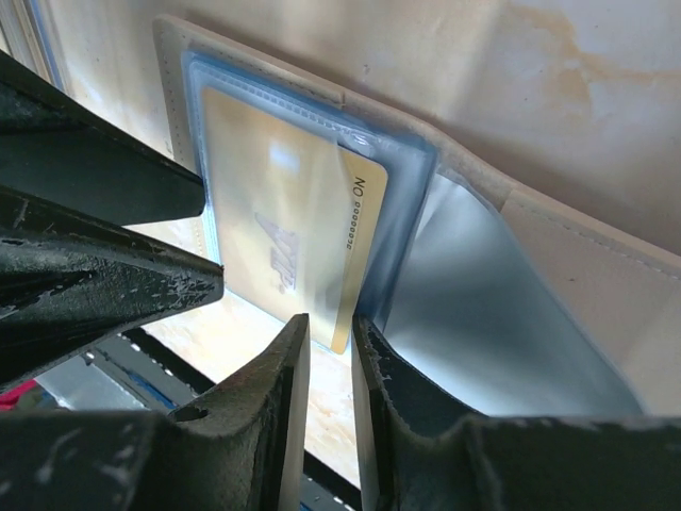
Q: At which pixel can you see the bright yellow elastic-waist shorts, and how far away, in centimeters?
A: No bright yellow elastic-waist shorts visible
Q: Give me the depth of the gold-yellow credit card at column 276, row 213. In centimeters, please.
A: 13.4 centimeters
